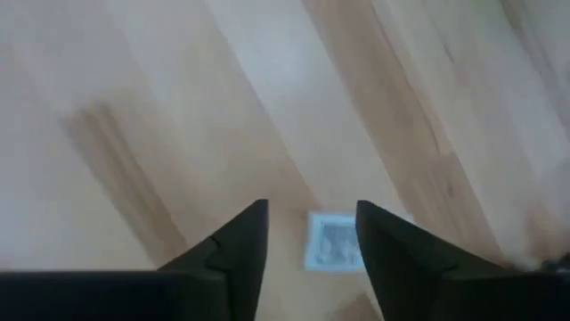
> Where along the depth axis is the point at column 135, row 116, counting from the camera?
It's about 15 centimetres away.
> How far is it from the point at column 543, row 47 over to the point at column 135, row 116?
Just about 24 centimetres.
> The point at column 158, row 84 and the point at column 291, row 273: distance?
I'd say 12 centimetres.
> For this photo, is the point at column 223, row 111 or the point at column 543, row 47 closer to the camera?
The nearer one is the point at column 223, row 111.
> The point at column 332, row 292 from the point at column 223, row 111, distance?
About 12 centimetres.
